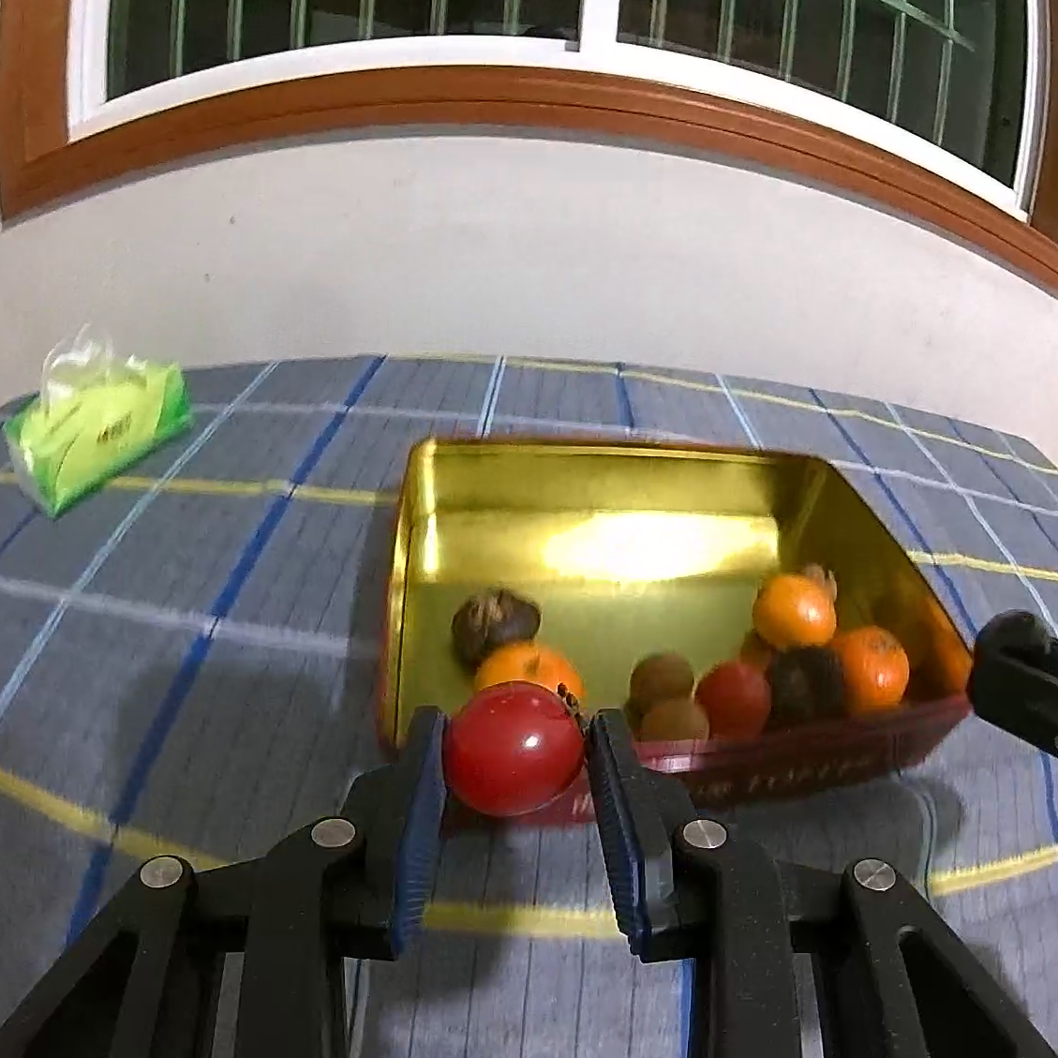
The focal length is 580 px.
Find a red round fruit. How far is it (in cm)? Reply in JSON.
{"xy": [514, 749], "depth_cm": 10.3}
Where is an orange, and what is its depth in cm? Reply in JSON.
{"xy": [525, 660], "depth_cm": 19.8}
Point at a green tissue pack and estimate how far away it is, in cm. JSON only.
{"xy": [103, 410], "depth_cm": 30.4}
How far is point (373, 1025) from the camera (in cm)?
12.9
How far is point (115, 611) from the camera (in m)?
0.243
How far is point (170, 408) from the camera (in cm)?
35.3
